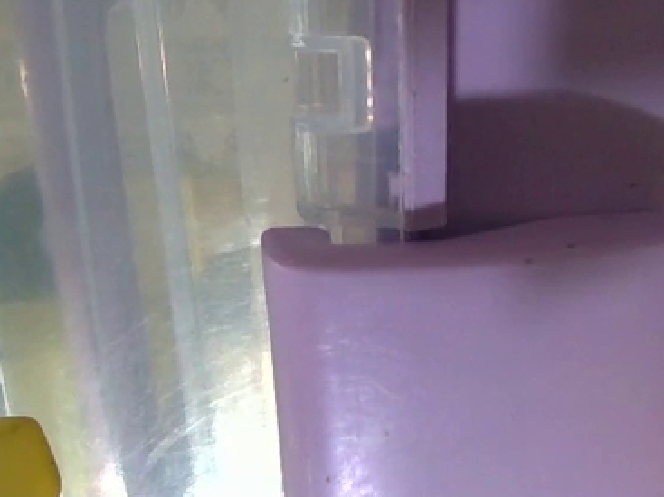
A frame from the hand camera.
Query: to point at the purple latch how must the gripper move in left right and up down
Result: 0.009 m to the right / 0.016 m up
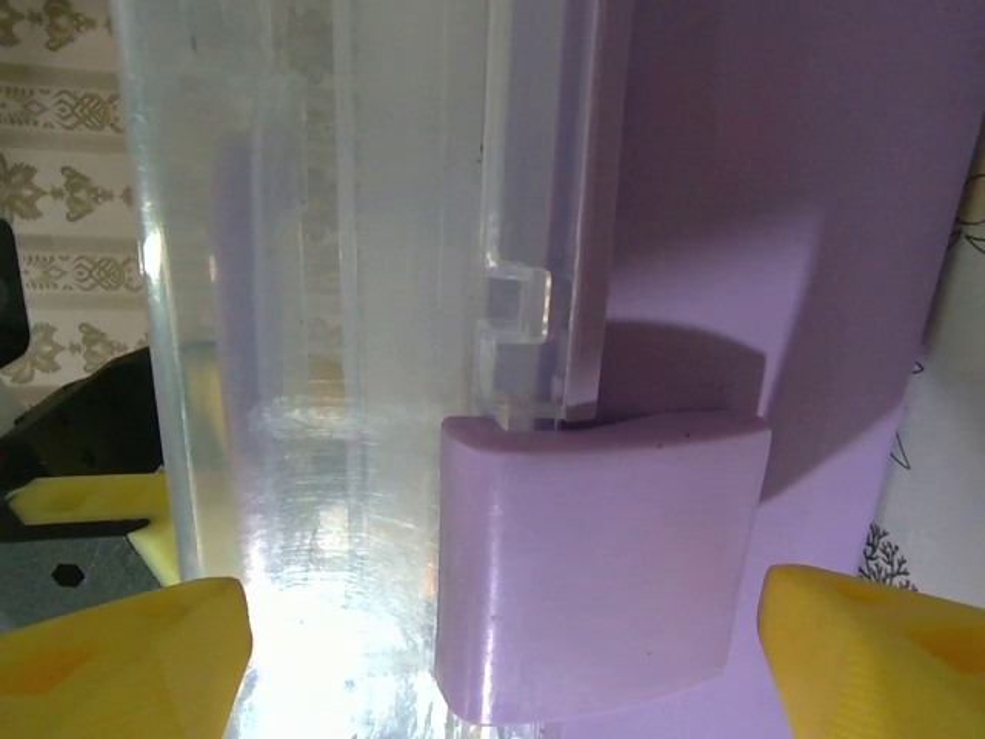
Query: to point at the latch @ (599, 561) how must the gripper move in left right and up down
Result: 0.014 m to the right / 0.009 m up
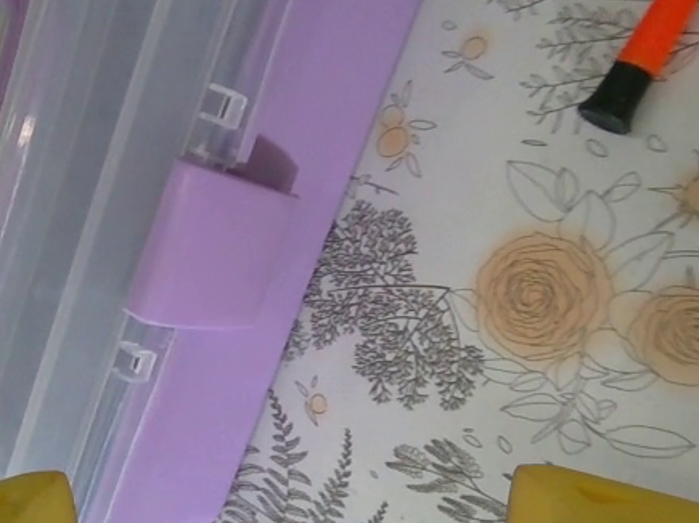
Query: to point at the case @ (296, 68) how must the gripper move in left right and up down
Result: 0.004 m to the right / 0.044 m up
